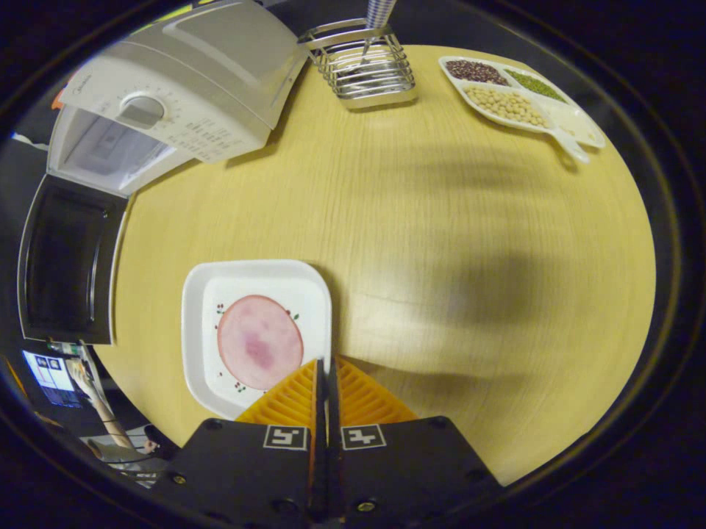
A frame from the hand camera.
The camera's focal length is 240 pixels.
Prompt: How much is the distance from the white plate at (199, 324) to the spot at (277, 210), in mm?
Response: Roughly 137 mm

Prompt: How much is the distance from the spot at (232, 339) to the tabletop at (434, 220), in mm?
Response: Roughly 178 mm

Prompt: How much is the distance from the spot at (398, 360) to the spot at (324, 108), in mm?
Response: Roughly 252 mm

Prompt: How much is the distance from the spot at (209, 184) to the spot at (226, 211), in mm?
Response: Roughly 61 mm

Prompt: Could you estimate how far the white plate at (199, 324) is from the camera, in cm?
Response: Roughly 17.6 cm

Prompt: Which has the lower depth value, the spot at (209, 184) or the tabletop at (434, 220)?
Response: The tabletop at (434, 220)

